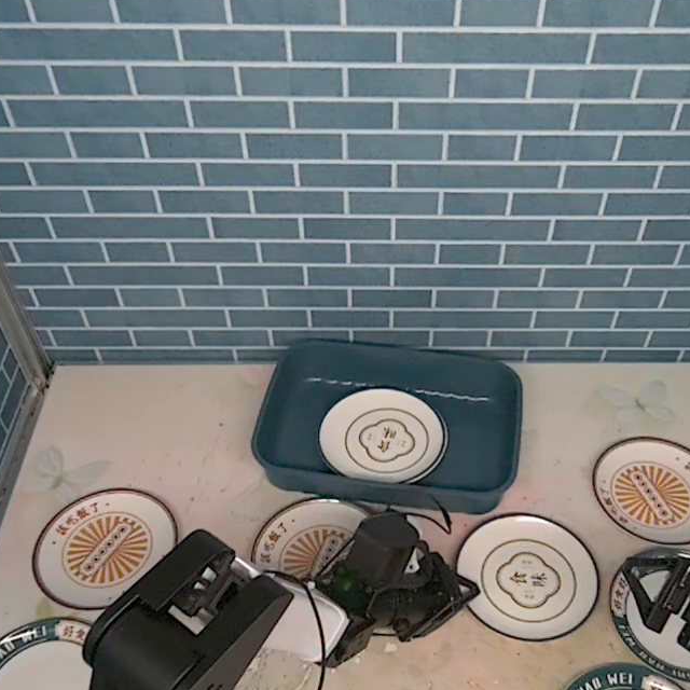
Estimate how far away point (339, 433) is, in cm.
113.4
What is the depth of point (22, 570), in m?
1.010
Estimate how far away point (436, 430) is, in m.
1.136
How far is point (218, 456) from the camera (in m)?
1.141
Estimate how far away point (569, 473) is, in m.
1.116
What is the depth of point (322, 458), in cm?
109.7
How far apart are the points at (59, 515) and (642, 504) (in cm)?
77.9
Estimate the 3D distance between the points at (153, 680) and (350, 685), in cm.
42.2
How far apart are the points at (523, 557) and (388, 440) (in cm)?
25.6
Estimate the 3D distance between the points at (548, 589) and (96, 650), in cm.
59.9
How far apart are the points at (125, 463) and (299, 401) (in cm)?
26.5
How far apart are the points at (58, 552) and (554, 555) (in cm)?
63.9
